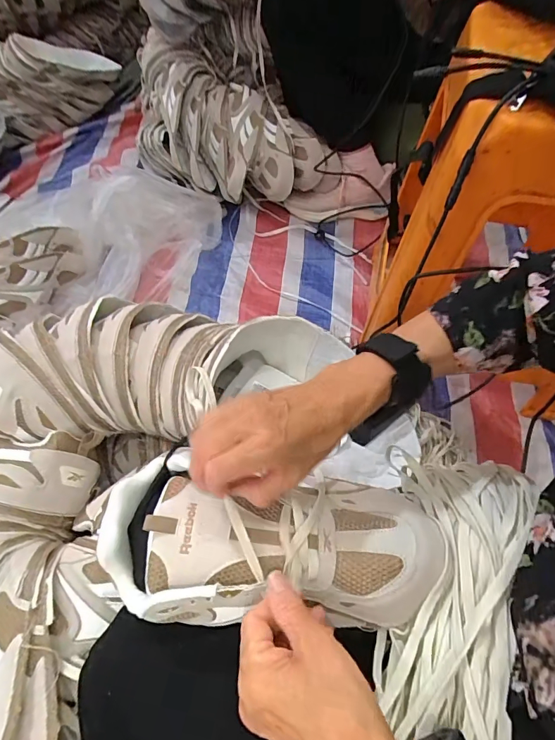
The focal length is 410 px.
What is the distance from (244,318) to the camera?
0.855 metres

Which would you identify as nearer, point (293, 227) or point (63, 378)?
point (63, 378)

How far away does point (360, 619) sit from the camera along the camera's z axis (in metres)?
0.317

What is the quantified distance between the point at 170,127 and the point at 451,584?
0.919 meters

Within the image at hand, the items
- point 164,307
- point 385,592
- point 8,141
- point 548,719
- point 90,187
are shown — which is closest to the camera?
point 548,719

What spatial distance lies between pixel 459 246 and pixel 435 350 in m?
0.264

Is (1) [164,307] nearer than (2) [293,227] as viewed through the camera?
Yes

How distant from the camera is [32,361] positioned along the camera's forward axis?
45.4 centimetres

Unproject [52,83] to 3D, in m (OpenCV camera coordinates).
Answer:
(-0.535, -0.681, 0.982)

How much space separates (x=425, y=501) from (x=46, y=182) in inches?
43.70

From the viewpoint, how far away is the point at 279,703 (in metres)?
0.221

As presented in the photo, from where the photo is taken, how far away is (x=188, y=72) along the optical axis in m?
0.809

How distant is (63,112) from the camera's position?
104.7 centimetres

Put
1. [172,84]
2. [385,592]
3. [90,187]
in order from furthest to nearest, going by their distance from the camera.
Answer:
1. [90,187]
2. [172,84]
3. [385,592]

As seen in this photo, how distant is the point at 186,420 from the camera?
0.473 meters

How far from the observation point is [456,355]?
12.39 inches

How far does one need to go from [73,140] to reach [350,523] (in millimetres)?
1180

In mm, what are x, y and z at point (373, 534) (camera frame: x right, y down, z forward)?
(73, 126, 316)

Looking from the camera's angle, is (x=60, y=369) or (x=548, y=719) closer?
(x=548, y=719)

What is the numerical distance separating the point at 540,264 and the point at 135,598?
1.314 feet

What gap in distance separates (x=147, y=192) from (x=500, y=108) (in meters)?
0.688

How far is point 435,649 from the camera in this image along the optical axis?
29.1 centimetres

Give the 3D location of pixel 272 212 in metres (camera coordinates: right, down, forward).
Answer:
(-0.011, -0.372, 0.978)
